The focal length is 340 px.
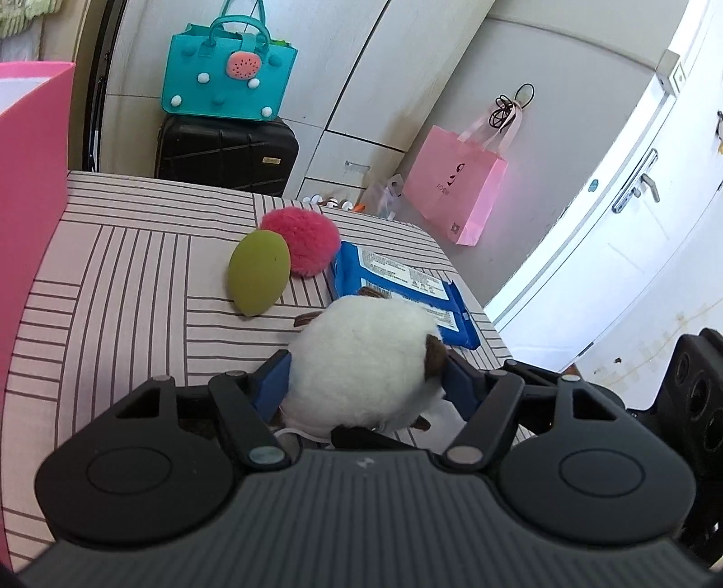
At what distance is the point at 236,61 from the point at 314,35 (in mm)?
307

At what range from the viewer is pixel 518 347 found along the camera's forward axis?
1.09 m

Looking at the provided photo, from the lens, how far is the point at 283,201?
1.022ft

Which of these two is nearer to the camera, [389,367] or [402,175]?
[389,367]

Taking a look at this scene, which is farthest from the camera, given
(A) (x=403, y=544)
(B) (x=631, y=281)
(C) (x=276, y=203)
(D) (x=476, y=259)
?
(B) (x=631, y=281)

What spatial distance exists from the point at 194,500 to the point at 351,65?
106.3 centimetres

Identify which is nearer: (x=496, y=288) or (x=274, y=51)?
(x=274, y=51)

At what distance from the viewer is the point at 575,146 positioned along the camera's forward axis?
2.113ft

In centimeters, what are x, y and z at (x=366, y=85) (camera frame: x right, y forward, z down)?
(0.6, 93.0, -60.3)

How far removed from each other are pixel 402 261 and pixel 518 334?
2.814ft

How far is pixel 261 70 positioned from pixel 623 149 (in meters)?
0.85

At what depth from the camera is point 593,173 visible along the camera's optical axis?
0.61m

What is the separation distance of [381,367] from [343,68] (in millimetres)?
979

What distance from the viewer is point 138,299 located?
16.7 centimetres

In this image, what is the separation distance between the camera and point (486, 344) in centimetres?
29.5

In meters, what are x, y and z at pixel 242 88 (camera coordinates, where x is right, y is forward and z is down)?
(-0.277, 0.647, -0.435)

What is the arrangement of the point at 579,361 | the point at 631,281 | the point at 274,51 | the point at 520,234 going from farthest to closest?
the point at 579,361
the point at 631,281
the point at 520,234
the point at 274,51

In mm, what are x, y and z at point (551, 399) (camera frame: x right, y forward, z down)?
(54, 83, 35)

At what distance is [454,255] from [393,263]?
71.5 cm

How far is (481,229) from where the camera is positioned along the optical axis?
0.87m

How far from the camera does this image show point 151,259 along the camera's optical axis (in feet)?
0.63

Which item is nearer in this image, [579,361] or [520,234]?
[520,234]

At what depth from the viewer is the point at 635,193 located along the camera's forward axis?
64.8cm
